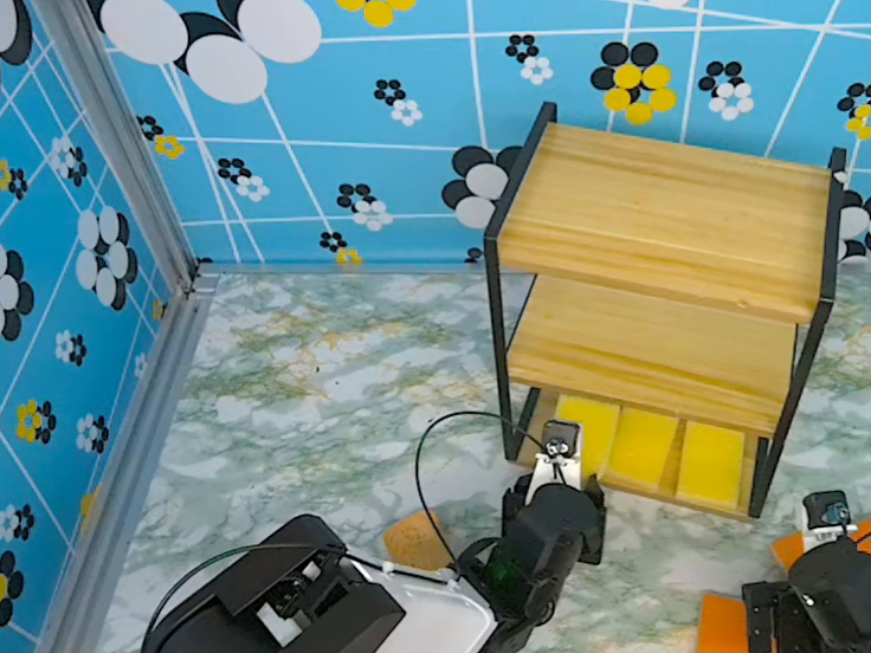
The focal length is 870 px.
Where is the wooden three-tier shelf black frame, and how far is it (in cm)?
(628, 273), 75.2 cm
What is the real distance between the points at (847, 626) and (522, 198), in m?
0.460
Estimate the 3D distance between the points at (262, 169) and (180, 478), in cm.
41.2
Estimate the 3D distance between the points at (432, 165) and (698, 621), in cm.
65.9
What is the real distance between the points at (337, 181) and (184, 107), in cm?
20.4
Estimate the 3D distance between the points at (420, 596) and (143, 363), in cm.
76.1
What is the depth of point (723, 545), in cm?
96.4
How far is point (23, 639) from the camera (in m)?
0.912
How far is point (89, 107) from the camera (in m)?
1.023
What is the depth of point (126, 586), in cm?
94.3
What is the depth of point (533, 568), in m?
0.712
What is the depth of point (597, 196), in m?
0.819
